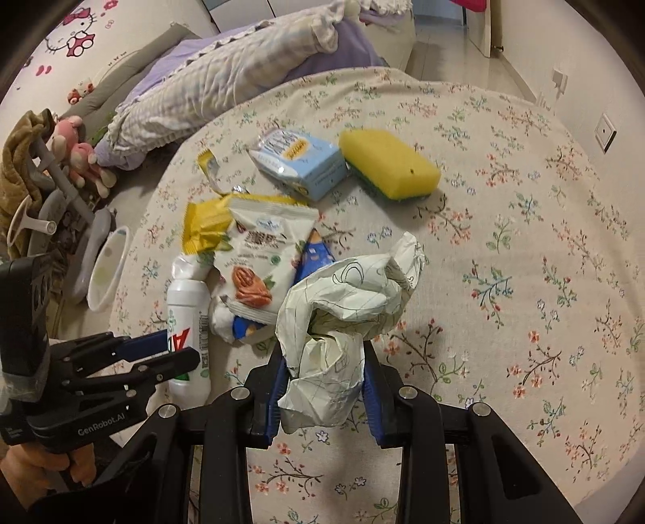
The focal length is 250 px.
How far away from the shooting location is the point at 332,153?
0.20 meters

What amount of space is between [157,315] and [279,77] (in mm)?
485

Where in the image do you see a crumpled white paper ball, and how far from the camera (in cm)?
(342,319), 9.4 cm

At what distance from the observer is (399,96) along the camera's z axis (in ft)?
0.90

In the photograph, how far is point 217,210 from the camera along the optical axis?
0.675ft

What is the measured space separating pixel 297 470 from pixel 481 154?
0.35m

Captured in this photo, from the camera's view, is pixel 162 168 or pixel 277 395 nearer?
pixel 277 395

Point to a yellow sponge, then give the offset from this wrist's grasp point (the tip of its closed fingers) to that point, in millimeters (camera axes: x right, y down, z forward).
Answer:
[389,163], offset (51, -133, 48)

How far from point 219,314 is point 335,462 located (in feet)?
0.47

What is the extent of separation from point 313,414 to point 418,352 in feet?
0.34

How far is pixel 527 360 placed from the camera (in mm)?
136

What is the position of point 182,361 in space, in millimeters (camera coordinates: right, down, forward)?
(-101, 55, 151)

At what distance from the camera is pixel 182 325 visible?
16.2cm

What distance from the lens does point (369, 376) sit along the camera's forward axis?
8.6 centimetres

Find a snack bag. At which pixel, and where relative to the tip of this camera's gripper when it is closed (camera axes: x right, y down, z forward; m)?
[261, 253], offset (-0.048, -0.059, 0.052)

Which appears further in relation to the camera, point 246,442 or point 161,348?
point 161,348

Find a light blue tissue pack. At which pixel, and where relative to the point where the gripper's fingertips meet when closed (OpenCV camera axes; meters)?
(300, 159), offset (-0.023, -0.152, 0.081)

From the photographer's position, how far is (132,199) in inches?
40.83

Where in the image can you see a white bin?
[107, 274]

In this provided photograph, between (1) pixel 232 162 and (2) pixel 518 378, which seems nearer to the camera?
(2) pixel 518 378

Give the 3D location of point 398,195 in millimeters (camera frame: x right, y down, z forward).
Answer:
(58, -69, 181)

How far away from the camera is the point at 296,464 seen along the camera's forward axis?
148 mm
